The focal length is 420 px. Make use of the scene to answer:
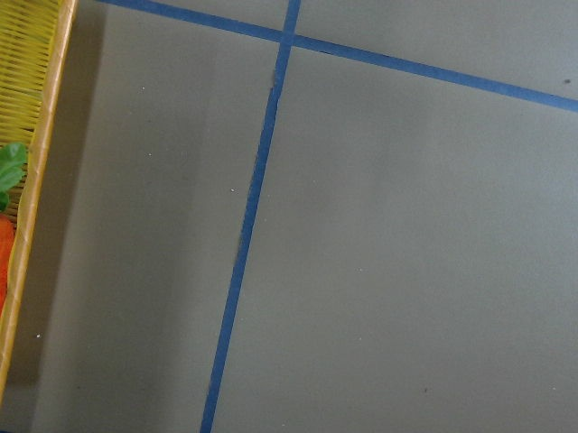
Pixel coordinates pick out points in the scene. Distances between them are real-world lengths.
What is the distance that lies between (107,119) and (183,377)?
0.237 meters

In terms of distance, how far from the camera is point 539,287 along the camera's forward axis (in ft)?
1.282

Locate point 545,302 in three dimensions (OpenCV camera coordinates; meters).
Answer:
(0.240, 0.082, 0.392)

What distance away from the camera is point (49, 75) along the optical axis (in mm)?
295

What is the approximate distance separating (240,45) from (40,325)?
301 millimetres

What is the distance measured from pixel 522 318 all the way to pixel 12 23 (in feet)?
1.699

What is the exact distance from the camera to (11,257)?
12.23 inches

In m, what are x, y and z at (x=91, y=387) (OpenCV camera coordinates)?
(-0.176, 0.153, 0.370)

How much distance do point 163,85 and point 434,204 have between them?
0.862 ft

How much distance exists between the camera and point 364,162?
376 mm

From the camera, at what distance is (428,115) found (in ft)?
1.236

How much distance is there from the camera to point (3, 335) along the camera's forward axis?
30.6 centimetres

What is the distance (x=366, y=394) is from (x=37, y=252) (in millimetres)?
320

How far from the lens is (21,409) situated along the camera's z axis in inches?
14.45

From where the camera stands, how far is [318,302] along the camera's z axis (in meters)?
0.380

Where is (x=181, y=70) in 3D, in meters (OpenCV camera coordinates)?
(-0.094, -0.125, 0.361)

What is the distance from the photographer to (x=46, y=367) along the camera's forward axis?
1.203 ft

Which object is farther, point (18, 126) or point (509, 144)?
point (509, 144)

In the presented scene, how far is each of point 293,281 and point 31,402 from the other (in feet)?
0.836
